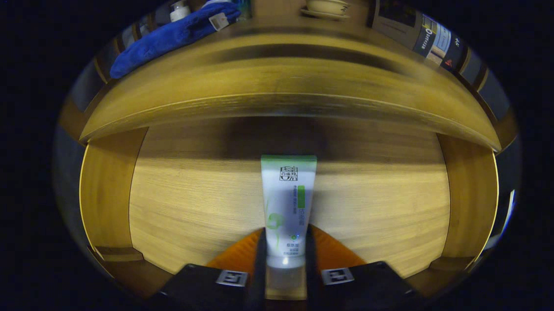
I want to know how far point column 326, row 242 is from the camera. about 0.102 metres
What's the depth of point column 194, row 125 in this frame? about 0.159 metres
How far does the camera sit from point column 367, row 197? about 0.136 metres
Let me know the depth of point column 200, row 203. about 0.150 metres
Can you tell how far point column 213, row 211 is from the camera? about 0.148 metres
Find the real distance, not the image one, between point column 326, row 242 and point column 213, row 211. about 0.114 metres
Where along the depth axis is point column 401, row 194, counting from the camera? about 0.132 metres
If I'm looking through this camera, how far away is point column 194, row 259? about 0.140 metres
